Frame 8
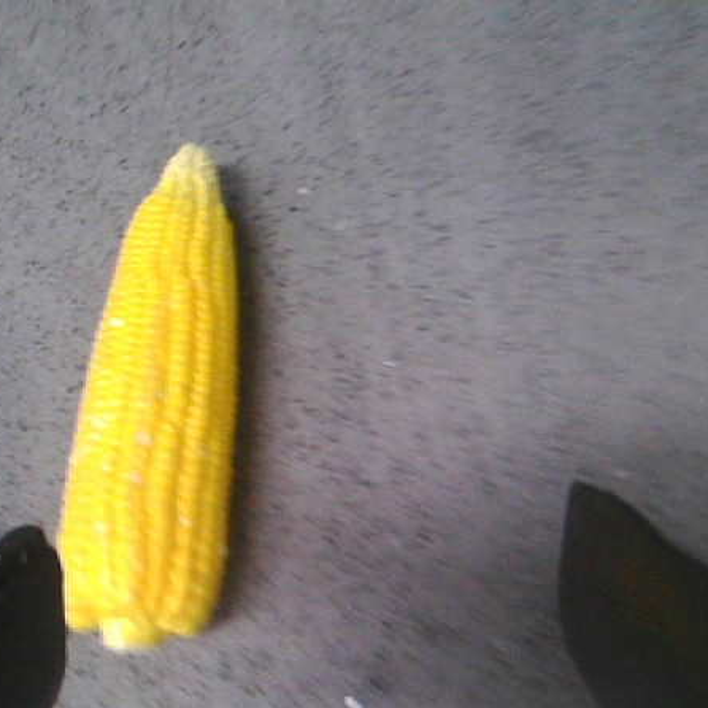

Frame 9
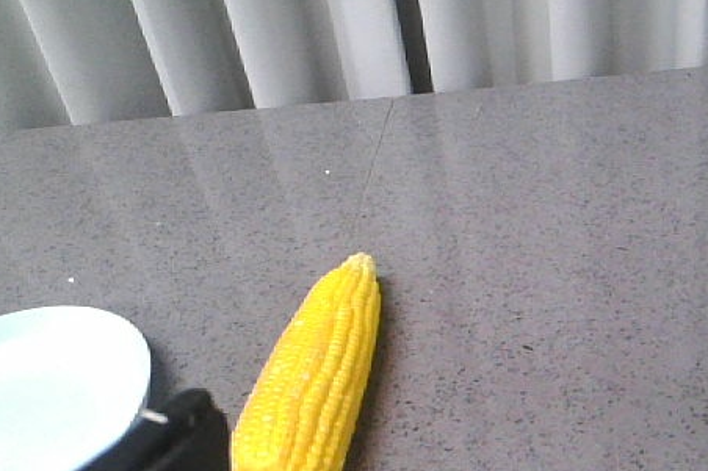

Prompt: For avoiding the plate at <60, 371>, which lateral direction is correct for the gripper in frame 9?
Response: Right

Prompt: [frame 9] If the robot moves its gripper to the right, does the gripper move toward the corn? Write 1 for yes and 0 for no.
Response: 0

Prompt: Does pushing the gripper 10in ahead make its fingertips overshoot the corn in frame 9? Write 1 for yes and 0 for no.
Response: 1

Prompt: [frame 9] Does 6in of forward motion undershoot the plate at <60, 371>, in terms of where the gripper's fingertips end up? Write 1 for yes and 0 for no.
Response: 1

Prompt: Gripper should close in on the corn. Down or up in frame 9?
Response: Down

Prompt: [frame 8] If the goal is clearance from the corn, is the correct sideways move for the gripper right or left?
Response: Right

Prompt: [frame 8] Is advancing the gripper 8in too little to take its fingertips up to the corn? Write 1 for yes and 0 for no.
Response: 0

